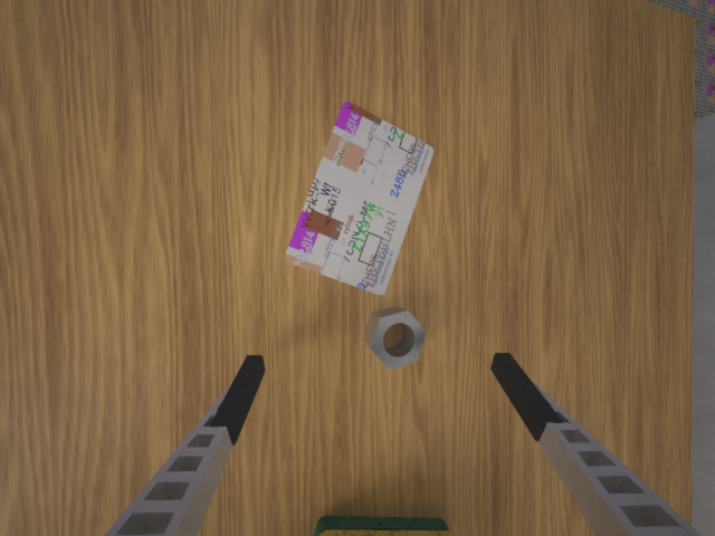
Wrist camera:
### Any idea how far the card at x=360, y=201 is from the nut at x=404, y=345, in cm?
~8 cm

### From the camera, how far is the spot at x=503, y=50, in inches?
~6 in

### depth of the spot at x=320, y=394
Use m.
~0.13 m

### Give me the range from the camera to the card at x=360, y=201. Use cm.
~13 cm

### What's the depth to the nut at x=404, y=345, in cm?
~13 cm

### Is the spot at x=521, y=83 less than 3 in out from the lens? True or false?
False

